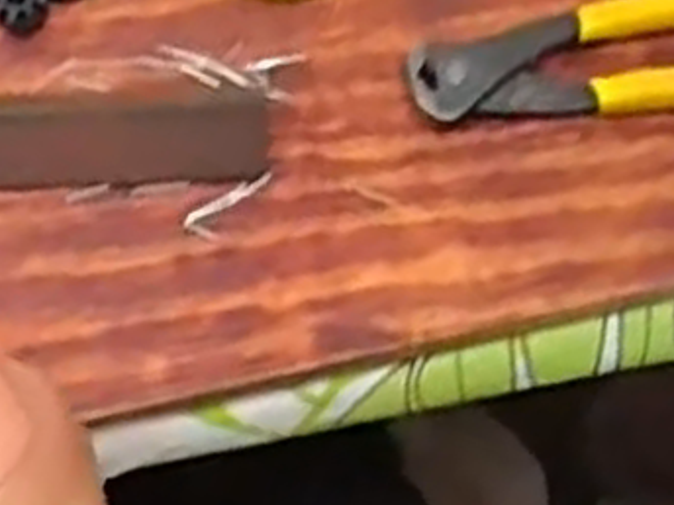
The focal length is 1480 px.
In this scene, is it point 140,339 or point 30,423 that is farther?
point 140,339

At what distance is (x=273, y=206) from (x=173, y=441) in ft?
0.269

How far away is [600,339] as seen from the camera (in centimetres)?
49.1

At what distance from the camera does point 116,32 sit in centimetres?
51.1

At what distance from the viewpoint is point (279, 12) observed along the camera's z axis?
515 mm

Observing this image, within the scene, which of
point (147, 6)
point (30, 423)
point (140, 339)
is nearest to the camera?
point (30, 423)

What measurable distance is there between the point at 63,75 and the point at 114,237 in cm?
6.5

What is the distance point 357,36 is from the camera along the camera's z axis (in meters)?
0.509

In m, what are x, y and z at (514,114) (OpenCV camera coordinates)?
(0.060, -0.046, 0.495)

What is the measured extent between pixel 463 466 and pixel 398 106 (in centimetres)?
70.5

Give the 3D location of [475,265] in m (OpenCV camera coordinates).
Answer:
(0.044, 0.004, 0.474)

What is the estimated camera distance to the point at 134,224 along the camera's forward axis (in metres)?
0.476

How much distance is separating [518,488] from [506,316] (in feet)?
2.421

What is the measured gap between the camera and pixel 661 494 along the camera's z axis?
1216 millimetres

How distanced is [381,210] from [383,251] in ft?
0.048

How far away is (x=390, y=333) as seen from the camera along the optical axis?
46.1 cm

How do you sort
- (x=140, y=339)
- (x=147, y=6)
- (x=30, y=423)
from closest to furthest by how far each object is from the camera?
(x=30, y=423) → (x=140, y=339) → (x=147, y=6)

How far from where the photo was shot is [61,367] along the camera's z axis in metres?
0.455

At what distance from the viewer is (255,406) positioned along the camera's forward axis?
1.567 ft

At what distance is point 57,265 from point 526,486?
77.3cm

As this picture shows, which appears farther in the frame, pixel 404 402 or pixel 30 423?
pixel 404 402

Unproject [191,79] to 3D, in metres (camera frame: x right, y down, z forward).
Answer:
(-0.050, -0.059, 0.504)
